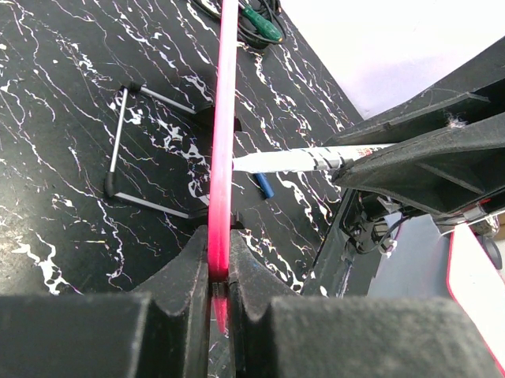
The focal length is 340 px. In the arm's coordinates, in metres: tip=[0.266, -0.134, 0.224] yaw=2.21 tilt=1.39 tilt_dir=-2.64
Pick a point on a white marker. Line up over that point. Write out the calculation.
White marker: pixel (319, 157)
Where the gripper would land: (76, 298)
Offset right in the picture ≈ 0.023 m
Offset up in the picture ≈ 0.026 m
Picture right, in the arm's axes = (cos(yaw), sin(yaw)) = (cos(2.21), sin(2.21)) = (-0.597, 0.803)
Picture up, in the arm's axes = (-sin(yaw), cos(yaw)) = (-0.803, -0.597)
Move = offset right × picture right + offset up × picture up = 0.023 × (-0.597, 0.803) + 0.026 × (-0.803, -0.597) = (-0.035, 0.003) m
New position = tip + move = (0.266, -0.134) + (-0.035, 0.003) = (0.231, -0.131) m
Length of the move = √((-0.035)² + 0.003²) = 0.035 m
Lined up before moving (within 0.02 m)? 0.035 ≥ 0.02, so no
